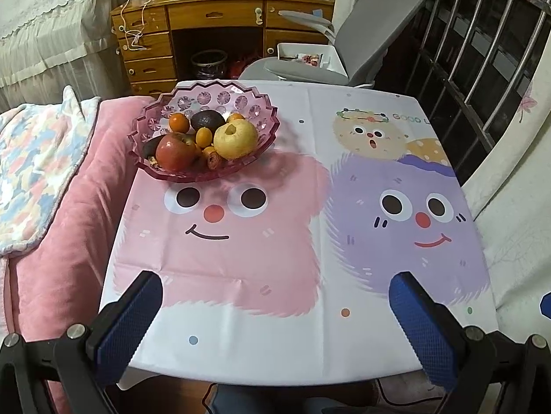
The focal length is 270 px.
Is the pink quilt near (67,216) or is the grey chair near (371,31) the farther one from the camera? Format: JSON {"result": "grey chair"}
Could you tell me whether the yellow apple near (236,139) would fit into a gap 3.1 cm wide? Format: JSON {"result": false}
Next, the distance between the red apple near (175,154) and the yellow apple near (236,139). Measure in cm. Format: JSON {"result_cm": 9.9}
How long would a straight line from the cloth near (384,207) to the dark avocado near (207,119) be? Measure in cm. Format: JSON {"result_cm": 36.4}
